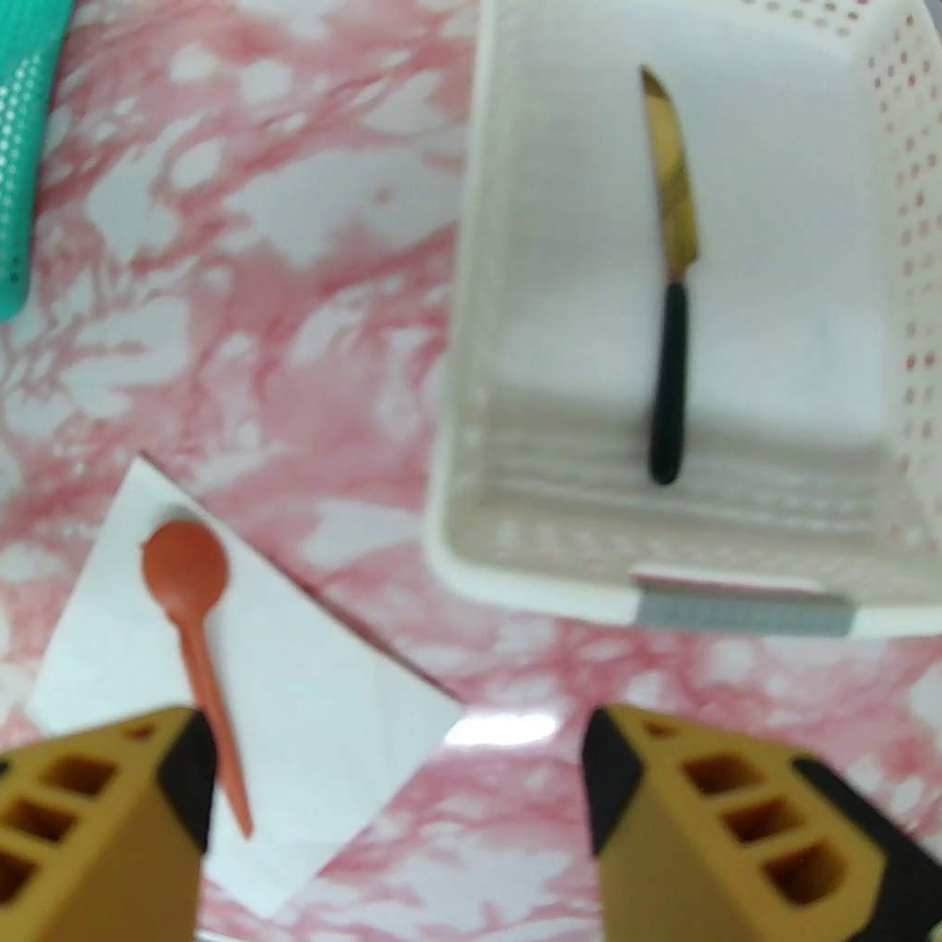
In standard image coordinates, is the x value of the knife at (677, 270) less than half the image width?

no

If this photo were placed immediately to the left of another photo, would the knife at (677, 270) be closer to the join than to this photo's outer edge?

yes

